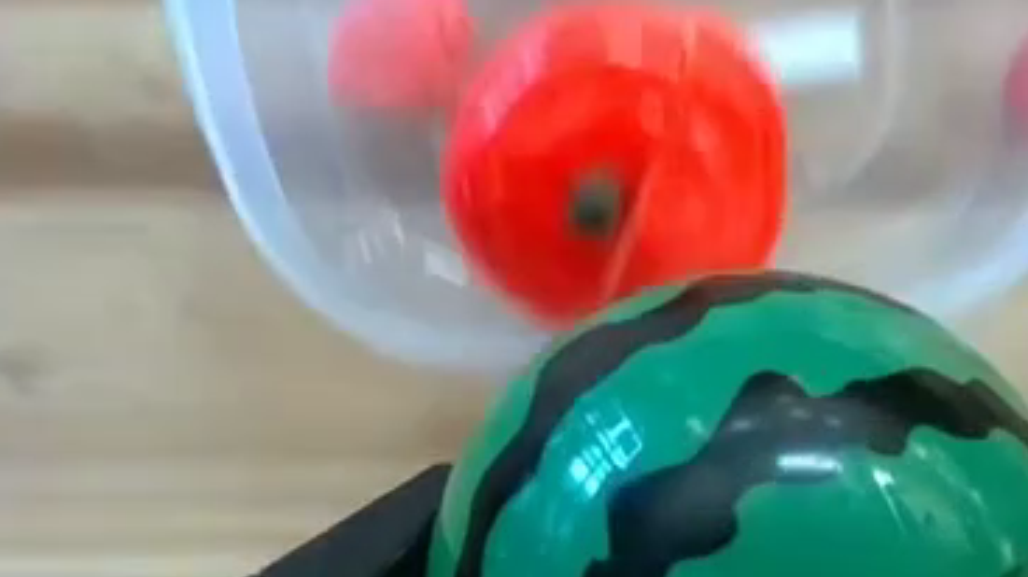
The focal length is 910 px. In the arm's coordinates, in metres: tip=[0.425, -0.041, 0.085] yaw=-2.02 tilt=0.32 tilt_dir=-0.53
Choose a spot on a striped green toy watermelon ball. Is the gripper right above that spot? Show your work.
Striped green toy watermelon ball: at (746, 572)
Going straight down, the gripper lands at: (732, 508)
Offset right in the image ≈ -0.004 m
Offset up in the image ≈ 0.005 m, ignoring height (the point only appears below the landing spot because of the viewpoint)
Image right, in the arm's axes = (cos(yaw), sin(yaw)) = (cos(-2.02), sin(-2.02)) = (-0.434, -0.901)
Image up, in the arm's axes = (-sin(yaw), cos(yaw)) = (0.901, -0.434)
Move = offset right * image right + offset up * image up = -0.004 * (-0.434, -0.901) + 0.005 * (0.901, -0.434) = (0.006, 0.001) m
Target = tip + move = (0.425, -0.041) + (0.006, 0.001) = (0.431, -0.040) m
Length of the move = sqrt(0.006^2 + 0.001^2) = 0.006 m
Lined up (within 0.02 m)? 0.006 < 0.02, so yes
